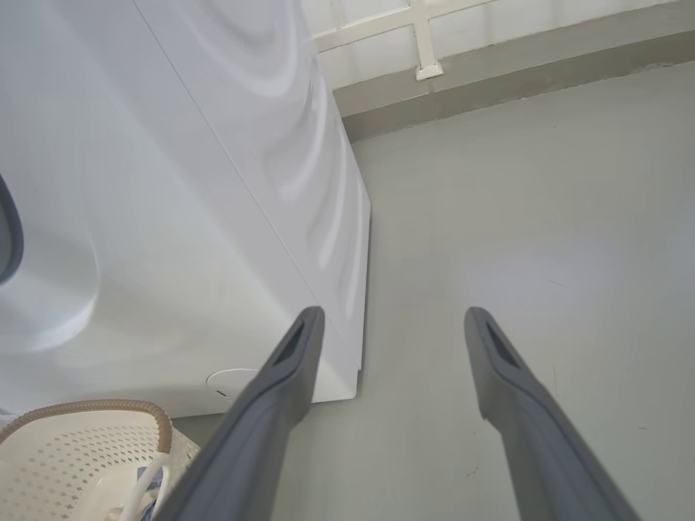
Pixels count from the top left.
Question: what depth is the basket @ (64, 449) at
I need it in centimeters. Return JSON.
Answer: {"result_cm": 43.9}

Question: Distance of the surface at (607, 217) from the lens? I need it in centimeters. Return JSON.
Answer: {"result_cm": 46.0}

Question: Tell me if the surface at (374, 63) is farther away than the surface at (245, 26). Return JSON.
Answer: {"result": true}

